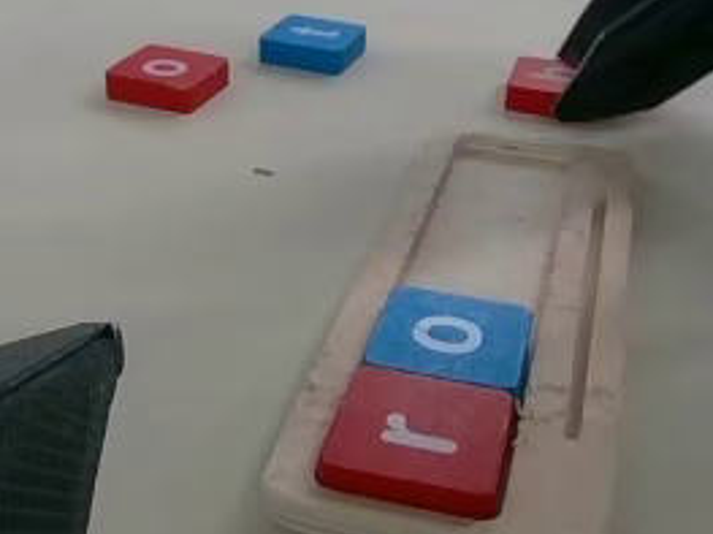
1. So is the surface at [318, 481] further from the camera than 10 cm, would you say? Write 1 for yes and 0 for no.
1
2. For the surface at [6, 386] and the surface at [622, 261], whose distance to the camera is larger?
The surface at [622, 261].
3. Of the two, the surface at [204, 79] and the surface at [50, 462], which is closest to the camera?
The surface at [50, 462].
